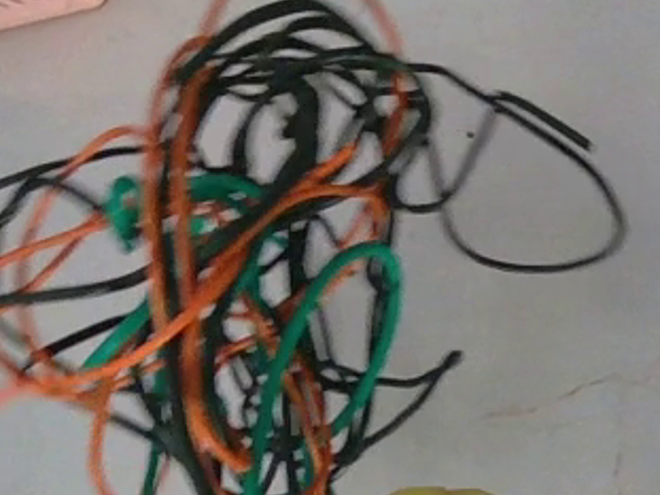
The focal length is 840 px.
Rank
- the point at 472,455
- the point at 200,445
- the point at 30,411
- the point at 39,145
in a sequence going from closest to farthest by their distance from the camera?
1. the point at 200,445
2. the point at 472,455
3. the point at 30,411
4. the point at 39,145

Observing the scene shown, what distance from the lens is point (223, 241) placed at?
138 millimetres

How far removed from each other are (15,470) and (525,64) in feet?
0.826

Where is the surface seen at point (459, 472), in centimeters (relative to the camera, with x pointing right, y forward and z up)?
(3.3, 21.0, -5.7)

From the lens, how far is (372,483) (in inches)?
8.94

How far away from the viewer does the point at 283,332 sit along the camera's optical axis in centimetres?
15.1

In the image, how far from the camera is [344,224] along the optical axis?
25.2 cm

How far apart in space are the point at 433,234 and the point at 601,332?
6.0cm

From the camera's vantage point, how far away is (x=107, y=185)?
361 millimetres

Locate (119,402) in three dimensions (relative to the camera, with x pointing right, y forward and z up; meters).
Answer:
(-0.074, 0.310, -0.055)

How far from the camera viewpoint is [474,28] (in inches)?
9.79

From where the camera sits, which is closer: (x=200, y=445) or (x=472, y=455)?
(x=200, y=445)

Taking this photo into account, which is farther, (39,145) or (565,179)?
(39,145)

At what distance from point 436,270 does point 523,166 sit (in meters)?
0.038

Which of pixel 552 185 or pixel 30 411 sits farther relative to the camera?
pixel 30 411

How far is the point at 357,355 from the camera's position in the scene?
0.243 m

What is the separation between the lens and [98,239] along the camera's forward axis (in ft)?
1.156

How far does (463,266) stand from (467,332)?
1.9cm

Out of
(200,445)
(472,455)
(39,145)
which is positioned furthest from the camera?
(39,145)

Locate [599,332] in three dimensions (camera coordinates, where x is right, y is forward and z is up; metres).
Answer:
(0.065, 0.195, -0.020)

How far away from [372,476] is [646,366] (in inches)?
3.23

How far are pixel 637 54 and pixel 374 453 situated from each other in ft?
0.420

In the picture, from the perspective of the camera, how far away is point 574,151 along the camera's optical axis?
0.213 m
